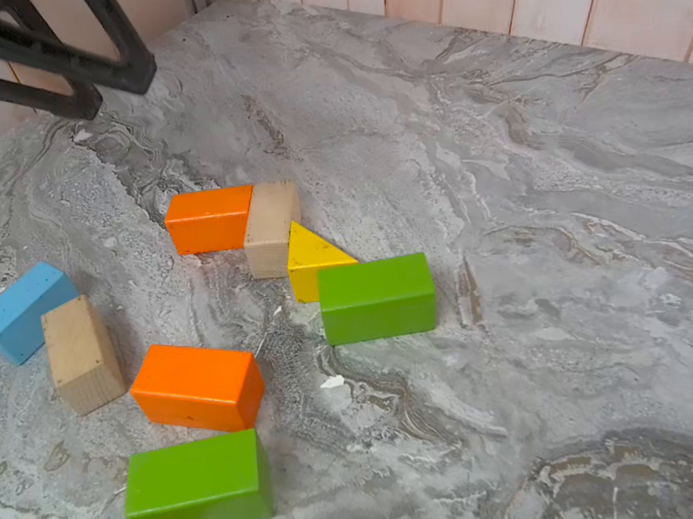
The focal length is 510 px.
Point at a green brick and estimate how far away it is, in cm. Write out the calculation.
Position in the image: (376, 300)
Endpoints: (320, 308), (434, 290)
Size in the image = √((434 − 320)² + (308 − 290)²) = 115 px
Real size ≈ 6.0 cm
Distance from the camera = focal length × real size ÷ size in the image = 510 × 6.0 ÷ 115 = 26.6 cm
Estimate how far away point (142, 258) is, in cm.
37.0
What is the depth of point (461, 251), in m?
0.32
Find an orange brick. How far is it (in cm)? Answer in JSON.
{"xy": [199, 388], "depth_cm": 25.1}
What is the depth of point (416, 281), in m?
0.27
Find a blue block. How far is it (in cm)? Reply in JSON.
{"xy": [42, 290], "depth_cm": 32.2}
